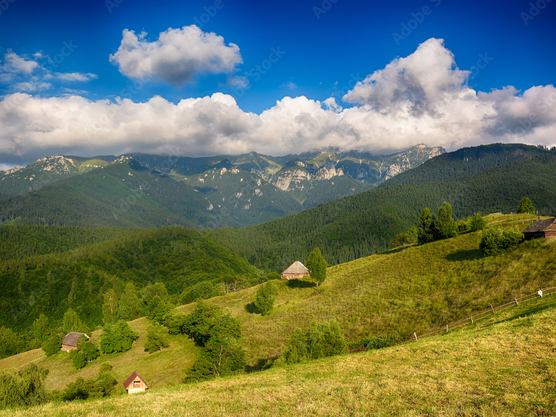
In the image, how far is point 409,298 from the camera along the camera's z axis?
47675 millimetres

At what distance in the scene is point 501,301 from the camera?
35.7 metres

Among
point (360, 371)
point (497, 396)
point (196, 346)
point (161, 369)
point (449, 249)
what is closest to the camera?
point (497, 396)

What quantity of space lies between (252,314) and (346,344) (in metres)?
39.8

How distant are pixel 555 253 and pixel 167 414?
172 feet

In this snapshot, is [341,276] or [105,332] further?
[341,276]

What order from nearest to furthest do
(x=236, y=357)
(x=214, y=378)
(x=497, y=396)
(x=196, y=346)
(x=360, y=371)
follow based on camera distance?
1. (x=497, y=396)
2. (x=360, y=371)
3. (x=214, y=378)
4. (x=236, y=357)
5. (x=196, y=346)

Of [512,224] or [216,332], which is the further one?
[512,224]

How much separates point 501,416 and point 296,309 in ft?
172

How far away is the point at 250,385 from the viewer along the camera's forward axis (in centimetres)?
1923

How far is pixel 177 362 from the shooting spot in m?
48.6

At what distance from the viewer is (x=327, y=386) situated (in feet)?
55.0

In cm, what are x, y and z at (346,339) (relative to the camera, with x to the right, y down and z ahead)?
(952, 1818, 4075)

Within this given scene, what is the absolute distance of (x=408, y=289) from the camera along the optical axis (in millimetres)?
51302

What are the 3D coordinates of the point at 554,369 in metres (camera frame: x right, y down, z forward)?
(13.35, 7.81, 14.04)

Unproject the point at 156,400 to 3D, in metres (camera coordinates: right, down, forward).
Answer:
(-7.15, 11.33, 17.65)

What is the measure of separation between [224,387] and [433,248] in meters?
66.6

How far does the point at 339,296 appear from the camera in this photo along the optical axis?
60.1 m

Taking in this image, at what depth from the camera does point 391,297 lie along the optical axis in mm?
50591

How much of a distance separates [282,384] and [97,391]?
21.7m

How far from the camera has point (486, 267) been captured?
156 ft

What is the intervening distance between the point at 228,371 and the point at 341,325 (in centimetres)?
2076

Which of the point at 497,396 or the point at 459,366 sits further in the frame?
the point at 459,366
